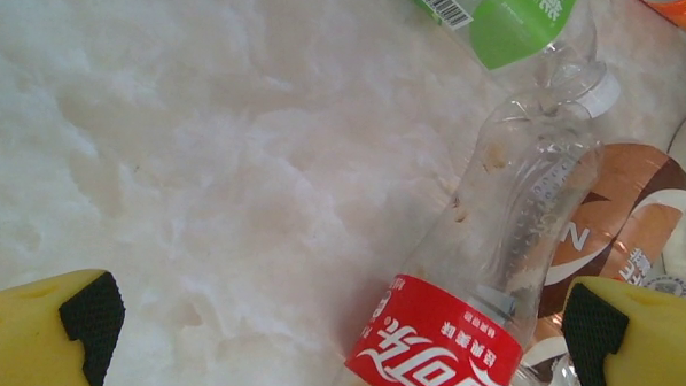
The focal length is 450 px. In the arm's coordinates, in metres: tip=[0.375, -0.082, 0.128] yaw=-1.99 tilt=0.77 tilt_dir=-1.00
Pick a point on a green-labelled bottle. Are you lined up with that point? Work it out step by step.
Green-labelled bottle: at (494, 1)
Going straight down, the gripper lands at: (216, 250)
Offset right in the picture ≈ 0.114 m
Offset up in the picture ≈ 0.117 m
Picture right, in the arm's axes = (cos(yaw), sin(yaw)) = (cos(-1.99), sin(-1.99)) = (-0.407, -0.913)
Picture up, in the arm's axes = (-sin(yaw), cos(yaw)) = (0.913, -0.407)
Move = offset right * picture right + offset up * picture up = 0.114 * (-0.407, -0.913) + 0.117 * (0.913, -0.407) = (0.060, -0.152) m
New position = tip + move = (0.375, -0.082) + (0.060, -0.152) = (0.435, -0.234) m
Distance to move = sqrt(0.060^2 + (-0.152)^2) = 0.163 m
Lined up (within 0.02 m)? 0.163 >= 0.02, so no
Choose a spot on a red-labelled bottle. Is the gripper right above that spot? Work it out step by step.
Red-labelled bottle: at (460, 346)
Going straight down, the gripper lands at: (216, 250)
Offset right in the picture ≈ 0.080 m
Offset up in the picture ≈ -0.034 m
Picture right, in the arm's axes = (cos(yaw), sin(yaw)) = (cos(-1.99), sin(-1.99)) = (-0.407, -0.913)
Picture up, in the arm's axes = (-sin(yaw), cos(yaw)) = (0.913, -0.407)
Move = offset right * picture right + offset up * picture up = 0.080 * (-0.407, -0.913) + (-0.034) * (0.913, -0.407) = (-0.064, -0.059) m
New position = tip + move = (0.375, -0.082) + (-0.064, -0.059) = (0.311, -0.141) m
Distance to move = sqrt((-0.064)^2 + (-0.059)^2) = 0.087 m
Lined up (within 0.02 m)? 0.087 >= 0.02, so no
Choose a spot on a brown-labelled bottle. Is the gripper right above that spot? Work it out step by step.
Brown-labelled bottle: at (621, 219)
Going straight down, the gripper lands at: (216, 250)
Offset right in the picture ≈ 0.187 m
Offset up in the picture ≈ 0.013 m
Picture right, in the arm's axes = (cos(yaw), sin(yaw)) = (cos(-1.99), sin(-1.99)) = (-0.407, -0.913)
Picture up, in the arm's axes = (-sin(yaw), cos(yaw)) = (0.913, -0.407)
Move = offset right * picture right + offset up * picture up = 0.187 * (-0.407, -0.913) + 0.013 * (0.913, -0.407) = (-0.064, -0.176) m
New position = tip + move = (0.375, -0.082) + (-0.064, -0.176) = (0.311, -0.258) m
Distance to move = sqrt((-0.064)^2 + (-0.176)^2) = 0.187 m
Lined up (within 0.02 m)? 0.187 >= 0.02, so no
